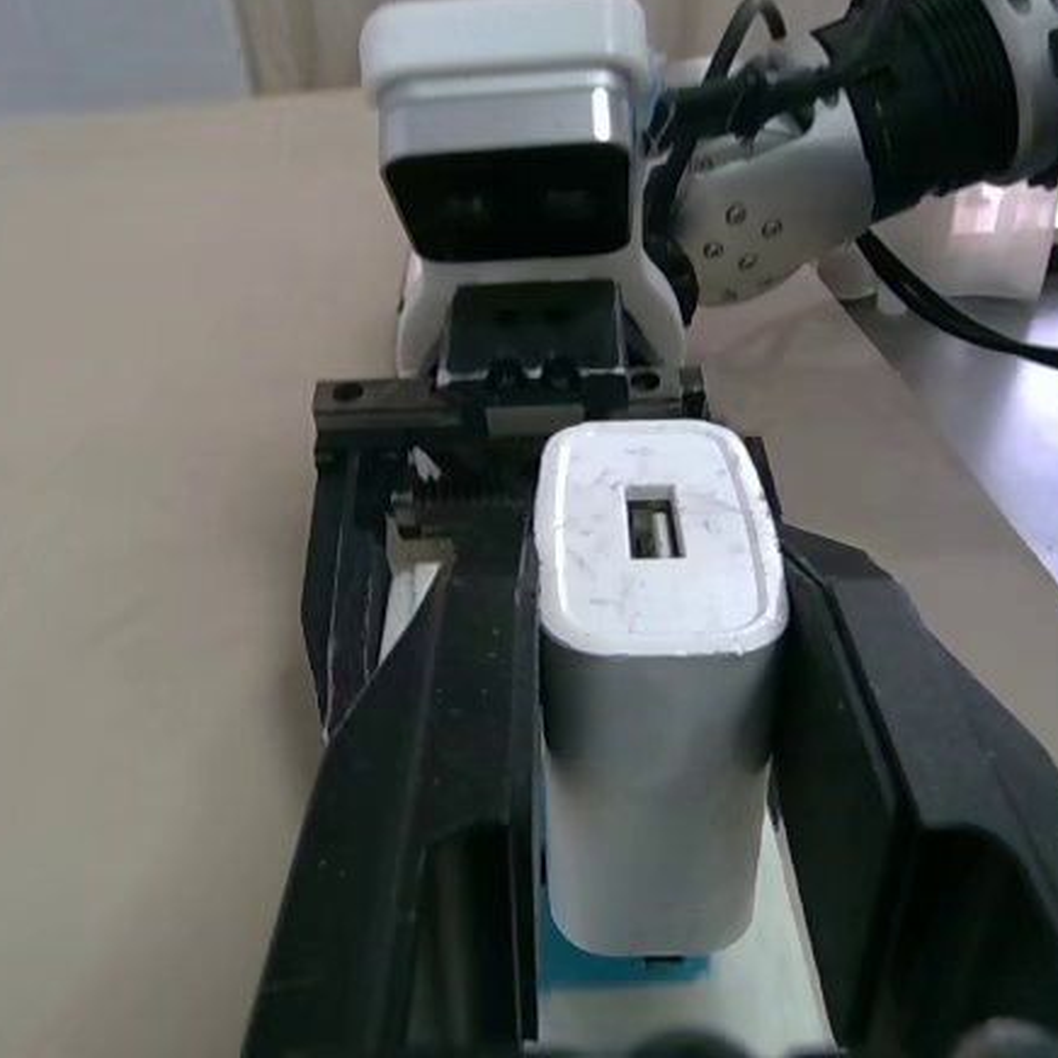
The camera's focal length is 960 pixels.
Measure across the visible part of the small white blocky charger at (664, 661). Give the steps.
Real size ≈ 5.9 cm
Endpoints: (655, 420), (675, 955)
Size in the image = √((675 − 655)² + (955 − 420)²) = 535 px
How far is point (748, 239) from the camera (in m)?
0.28
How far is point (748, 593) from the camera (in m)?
0.09
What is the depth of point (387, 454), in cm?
20.6
